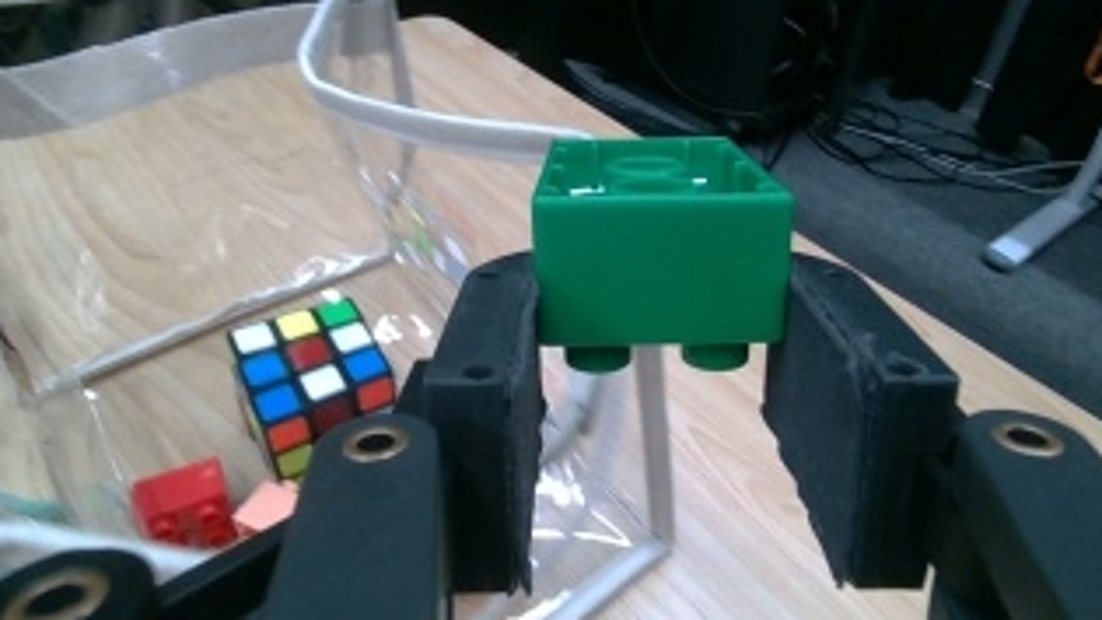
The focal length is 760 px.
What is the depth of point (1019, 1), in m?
1.887
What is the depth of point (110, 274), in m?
0.427
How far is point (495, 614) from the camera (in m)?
0.302
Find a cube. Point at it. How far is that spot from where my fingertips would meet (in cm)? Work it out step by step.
Where the fingertips would meet: pixel (654, 304), depth ≈ 11.2 cm
Cube: pixel (313, 373), depth ≈ 31.3 cm
Forward = object depth - fingertip depth = 31.3 - 11.2 = 20.1 cm
Right of the fingertips ≈ -12.5 cm
Down from the fingertips ≈ 4.0 cm
Straight-line distance = √(forward² + right² + down²) = √(20.1² + (-12.5)² + 4.0²) = 24.0 cm
